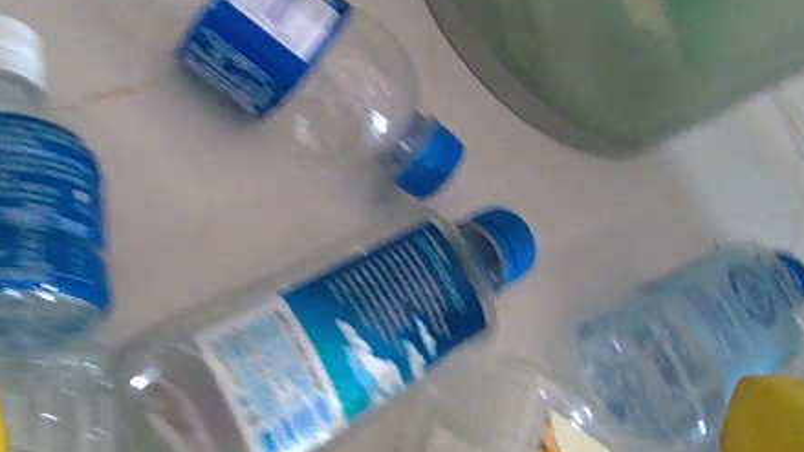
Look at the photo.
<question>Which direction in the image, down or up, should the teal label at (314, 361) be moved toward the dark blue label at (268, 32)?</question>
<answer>up</answer>
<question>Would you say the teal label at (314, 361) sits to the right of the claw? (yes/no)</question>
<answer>no</answer>
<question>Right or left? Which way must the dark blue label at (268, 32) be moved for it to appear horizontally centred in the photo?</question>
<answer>right</answer>
